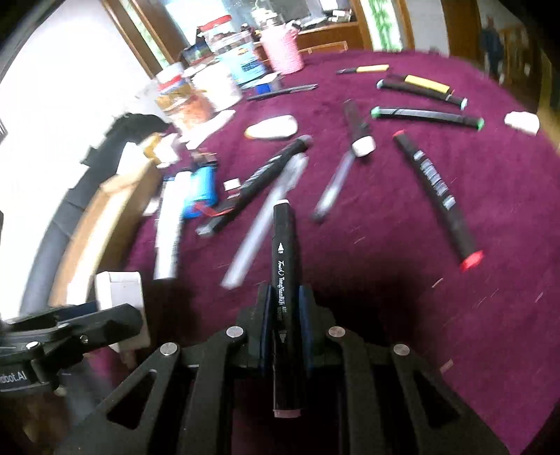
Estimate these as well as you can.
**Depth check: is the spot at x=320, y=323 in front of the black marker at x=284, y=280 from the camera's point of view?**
yes

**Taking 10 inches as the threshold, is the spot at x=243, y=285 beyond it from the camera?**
no

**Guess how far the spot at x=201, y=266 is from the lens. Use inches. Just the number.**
7.0

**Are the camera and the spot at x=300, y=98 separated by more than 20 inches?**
no

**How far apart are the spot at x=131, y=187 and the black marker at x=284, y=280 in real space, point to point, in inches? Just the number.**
14.6

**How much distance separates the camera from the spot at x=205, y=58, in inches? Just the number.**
37.6

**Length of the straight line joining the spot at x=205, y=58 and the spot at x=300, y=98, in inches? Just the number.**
47.9

